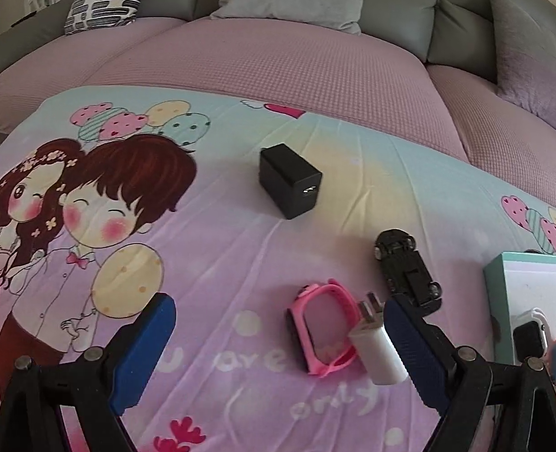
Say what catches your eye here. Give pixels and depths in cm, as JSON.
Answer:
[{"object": "pink watch", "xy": [322, 328], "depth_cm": 18.4}, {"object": "white plug charger", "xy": [378, 350], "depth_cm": 14.4}, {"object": "black toy car", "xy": [407, 271], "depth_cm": 18.7}, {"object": "black cube charger", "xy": [290, 181], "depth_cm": 20.5}]

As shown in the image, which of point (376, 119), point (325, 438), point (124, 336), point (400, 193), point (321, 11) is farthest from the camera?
point (321, 11)

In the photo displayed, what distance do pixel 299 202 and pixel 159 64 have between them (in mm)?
413

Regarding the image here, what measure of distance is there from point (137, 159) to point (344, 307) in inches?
9.49

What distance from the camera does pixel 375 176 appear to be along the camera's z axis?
26.8cm

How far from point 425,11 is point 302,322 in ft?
3.115

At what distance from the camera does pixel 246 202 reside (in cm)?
23.8

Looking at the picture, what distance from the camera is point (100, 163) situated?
0.811 ft

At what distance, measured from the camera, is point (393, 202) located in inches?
9.84

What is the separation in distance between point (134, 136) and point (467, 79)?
2.671ft

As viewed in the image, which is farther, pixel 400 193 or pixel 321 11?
pixel 321 11

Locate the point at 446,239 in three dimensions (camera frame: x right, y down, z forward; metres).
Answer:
(0.162, 0.013, 0.231)

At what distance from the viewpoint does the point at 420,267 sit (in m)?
0.190

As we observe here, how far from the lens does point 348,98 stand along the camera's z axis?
14.76 inches

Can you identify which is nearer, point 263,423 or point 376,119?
point 263,423

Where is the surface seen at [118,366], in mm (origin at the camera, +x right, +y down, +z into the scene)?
(-48, 42, 65)

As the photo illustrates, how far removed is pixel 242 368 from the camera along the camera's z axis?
16.5 cm

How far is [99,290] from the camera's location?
0.183 metres
